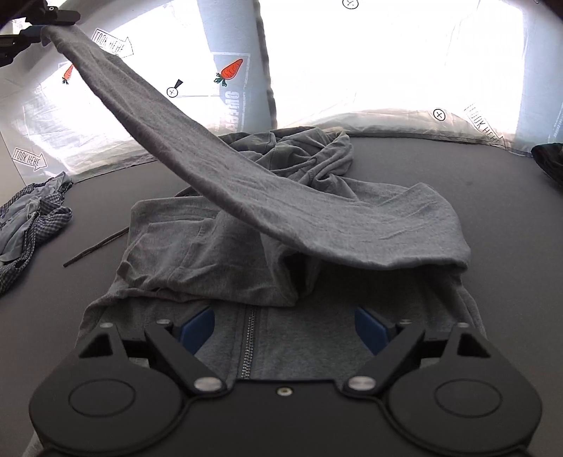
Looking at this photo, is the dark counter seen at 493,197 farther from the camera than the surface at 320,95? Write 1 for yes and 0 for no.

0

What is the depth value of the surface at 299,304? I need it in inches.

The camera sees the surface at 299,304 at a depth of 8.3 inches.

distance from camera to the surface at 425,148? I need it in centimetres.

Along the camera's viewing axis, the surface at 425,148 is 42.9 centimetres out.

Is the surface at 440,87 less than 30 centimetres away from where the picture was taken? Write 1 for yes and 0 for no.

0

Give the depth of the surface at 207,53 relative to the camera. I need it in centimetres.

The distance between the lens and the surface at 207,53 is 40.0 centimetres.

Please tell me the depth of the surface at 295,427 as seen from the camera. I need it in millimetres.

Measured from the camera, the surface at 295,427 is 43 millimetres away.

